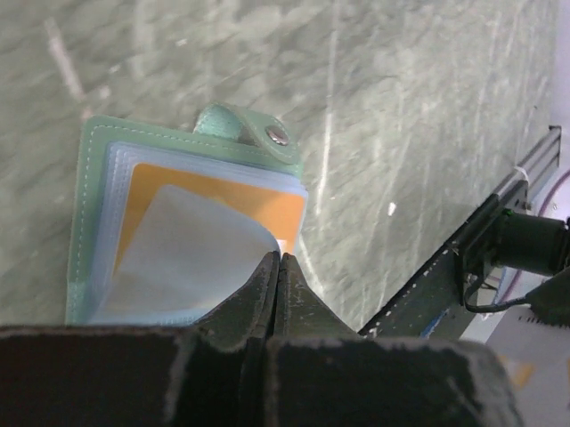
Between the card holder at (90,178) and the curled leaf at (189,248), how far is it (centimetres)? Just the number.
4.5

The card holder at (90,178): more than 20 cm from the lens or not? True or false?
false

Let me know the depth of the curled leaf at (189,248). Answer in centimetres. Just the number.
15.8

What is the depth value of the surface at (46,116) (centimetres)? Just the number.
12.4

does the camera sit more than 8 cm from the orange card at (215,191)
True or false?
true

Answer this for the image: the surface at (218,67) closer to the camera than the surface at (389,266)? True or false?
true

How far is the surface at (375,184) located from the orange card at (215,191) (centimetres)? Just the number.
13.0

